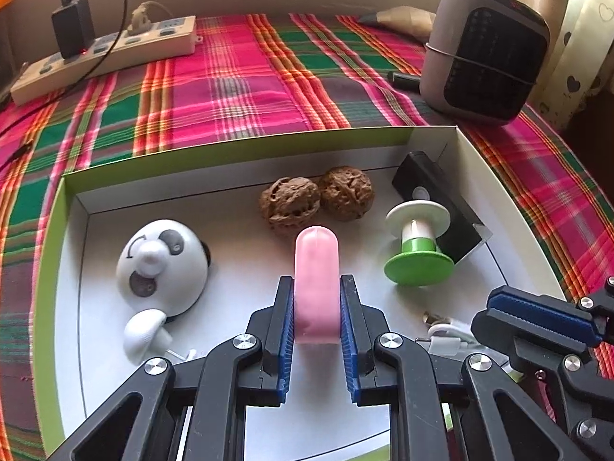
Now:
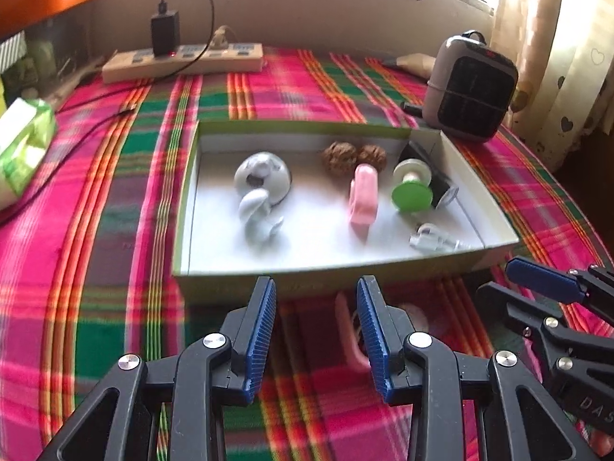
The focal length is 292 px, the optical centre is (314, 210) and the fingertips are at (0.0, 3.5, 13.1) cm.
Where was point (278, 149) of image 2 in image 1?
[194, 190]
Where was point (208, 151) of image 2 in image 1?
[96, 211]
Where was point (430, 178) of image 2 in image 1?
[448, 222]
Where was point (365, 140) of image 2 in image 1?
[335, 156]
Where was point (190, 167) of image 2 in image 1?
[56, 258]
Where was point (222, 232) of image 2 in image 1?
[116, 368]
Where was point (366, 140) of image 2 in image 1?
[338, 156]
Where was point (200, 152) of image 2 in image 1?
[84, 218]
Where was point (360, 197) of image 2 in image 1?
[306, 305]
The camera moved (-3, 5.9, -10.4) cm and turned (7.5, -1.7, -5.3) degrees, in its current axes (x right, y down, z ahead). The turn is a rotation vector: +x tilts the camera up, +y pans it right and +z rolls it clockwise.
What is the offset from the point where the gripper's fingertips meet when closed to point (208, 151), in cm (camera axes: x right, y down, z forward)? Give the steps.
In image 1: (96, 211)
Lens distortion: too large to triangulate
Depth by eye ≈ 24.1 cm
Right of the camera ≈ -9.4 cm
Down from the camera ≈ -5.1 cm
Offset = (right, down, depth) - fingertips = (-9.4, -5.1, 24.1) - (0.0, 3.5, 13.1) = (-9.4, -8.6, 11.0) cm
Between the fingers? no
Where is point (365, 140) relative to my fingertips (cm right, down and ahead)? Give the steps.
In image 1: (335, 156)
Lens distortion: small
Corrected for the turn = (335, 156) rotated by (-7.5, 1.7, 5.3) degrees = (346, 197)
Parallax in y = 197 - 140 = 57 px
Pixels from centre = 197 - 210 = -13 px
Depth = (focal length × move down - pixels from centre × move ahead) / parallax = (292 × 5.9 - (-13) × (-10.4)) / 57 = (1722.8 - 135.2) / 57 = 1587.6 / 57 = 27.9 cm
Right of the camera ≈ 4.9 cm
Down from the camera ≈ -6.8 cm
Offset = (right, down, depth) - fingertips = (4.9, -6.8, 27.9) - (0.0, 3.5, 13.1) = (4.9, -10.3, 14.8) cm
Between the fingers? no
